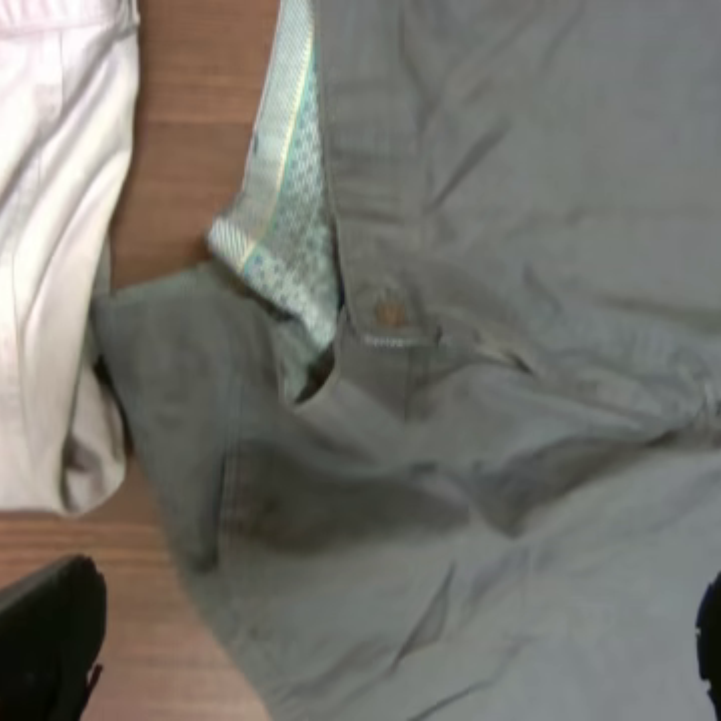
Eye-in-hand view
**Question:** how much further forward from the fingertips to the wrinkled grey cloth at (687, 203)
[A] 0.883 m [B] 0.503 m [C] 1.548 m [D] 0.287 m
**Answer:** [D] 0.287 m

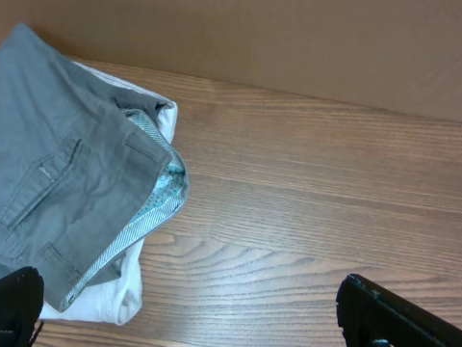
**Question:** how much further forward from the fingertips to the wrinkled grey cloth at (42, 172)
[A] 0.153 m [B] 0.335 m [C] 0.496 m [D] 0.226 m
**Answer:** [D] 0.226 m

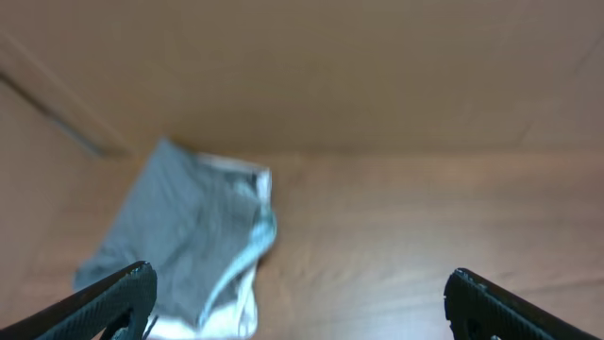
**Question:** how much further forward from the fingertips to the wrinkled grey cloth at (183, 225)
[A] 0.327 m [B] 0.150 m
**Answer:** [A] 0.327 m

